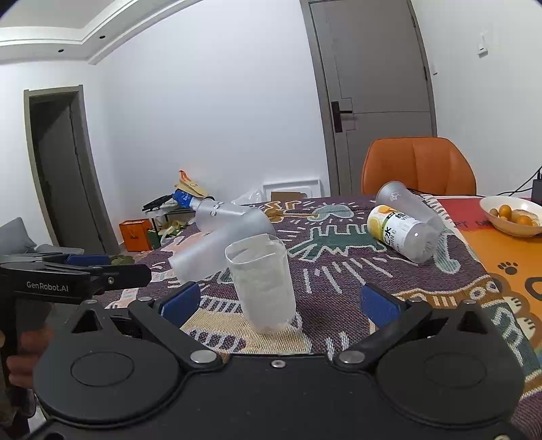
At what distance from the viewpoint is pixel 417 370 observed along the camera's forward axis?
0.149 ft

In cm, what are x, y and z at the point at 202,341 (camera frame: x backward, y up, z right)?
(-27.6, -14.3, -9.3)

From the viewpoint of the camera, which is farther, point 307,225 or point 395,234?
point 307,225

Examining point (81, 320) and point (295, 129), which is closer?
point (81, 320)

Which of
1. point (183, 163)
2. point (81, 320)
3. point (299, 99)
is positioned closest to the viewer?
point (81, 320)

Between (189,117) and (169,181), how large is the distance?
635 mm

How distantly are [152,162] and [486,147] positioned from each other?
2566 mm

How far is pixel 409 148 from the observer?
876mm

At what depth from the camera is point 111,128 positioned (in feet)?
6.886

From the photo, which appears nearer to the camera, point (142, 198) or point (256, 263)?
point (256, 263)

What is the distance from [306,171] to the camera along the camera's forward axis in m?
1.910

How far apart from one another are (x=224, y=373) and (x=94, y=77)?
3.255 metres

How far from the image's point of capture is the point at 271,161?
1.943 m

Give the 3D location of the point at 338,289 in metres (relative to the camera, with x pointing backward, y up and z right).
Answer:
(-0.336, -0.090, 0.083)

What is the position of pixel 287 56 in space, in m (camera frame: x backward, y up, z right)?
(-1.591, 1.262, 0.068)

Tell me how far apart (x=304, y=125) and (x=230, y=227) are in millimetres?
1555

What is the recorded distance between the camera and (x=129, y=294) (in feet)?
1.273

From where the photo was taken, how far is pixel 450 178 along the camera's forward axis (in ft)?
2.617

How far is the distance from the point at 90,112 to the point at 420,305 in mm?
3229

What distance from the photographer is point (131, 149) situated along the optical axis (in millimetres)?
2144

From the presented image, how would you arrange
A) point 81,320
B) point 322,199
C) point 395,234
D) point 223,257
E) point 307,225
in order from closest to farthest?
point 81,320 < point 395,234 < point 223,257 < point 307,225 < point 322,199

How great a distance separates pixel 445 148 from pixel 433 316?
1.009 meters

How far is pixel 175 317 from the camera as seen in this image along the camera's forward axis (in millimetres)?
102
